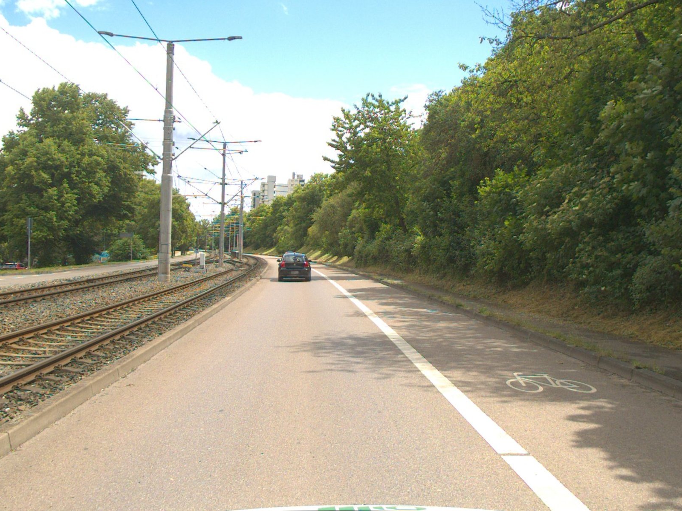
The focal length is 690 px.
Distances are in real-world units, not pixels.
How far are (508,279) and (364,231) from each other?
36780 millimetres

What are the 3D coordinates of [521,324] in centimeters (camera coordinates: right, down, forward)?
(357, 131, 1368)

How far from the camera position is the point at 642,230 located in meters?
12.9

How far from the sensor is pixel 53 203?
47016 millimetres

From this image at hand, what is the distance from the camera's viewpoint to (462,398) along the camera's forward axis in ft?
24.5

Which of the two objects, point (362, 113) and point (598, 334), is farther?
point (362, 113)

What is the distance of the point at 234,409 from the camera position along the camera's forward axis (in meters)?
6.93

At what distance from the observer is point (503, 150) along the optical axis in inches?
843

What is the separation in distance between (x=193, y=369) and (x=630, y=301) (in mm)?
8562

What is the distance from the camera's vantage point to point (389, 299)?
23.2 meters

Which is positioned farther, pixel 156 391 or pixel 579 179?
pixel 579 179

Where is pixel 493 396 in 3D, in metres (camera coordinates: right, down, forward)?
(1.70, 1.50, 7.69)

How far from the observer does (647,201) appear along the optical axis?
12860 mm

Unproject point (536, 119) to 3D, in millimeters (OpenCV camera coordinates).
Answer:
(5271, -3506, 18526)

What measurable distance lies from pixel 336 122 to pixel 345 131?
83cm

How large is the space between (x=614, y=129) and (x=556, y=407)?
7578mm

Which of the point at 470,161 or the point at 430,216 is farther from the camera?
the point at 430,216

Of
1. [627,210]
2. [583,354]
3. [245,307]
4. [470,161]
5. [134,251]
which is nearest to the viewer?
[583,354]

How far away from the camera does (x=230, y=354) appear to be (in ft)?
34.6

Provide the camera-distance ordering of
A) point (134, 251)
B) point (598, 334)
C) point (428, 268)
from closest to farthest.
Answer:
point (598, 334), point (428, 268), point (134, 251)

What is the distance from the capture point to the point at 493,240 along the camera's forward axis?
71.4 feet

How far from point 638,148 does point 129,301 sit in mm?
13247

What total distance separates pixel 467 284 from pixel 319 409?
62.3ft
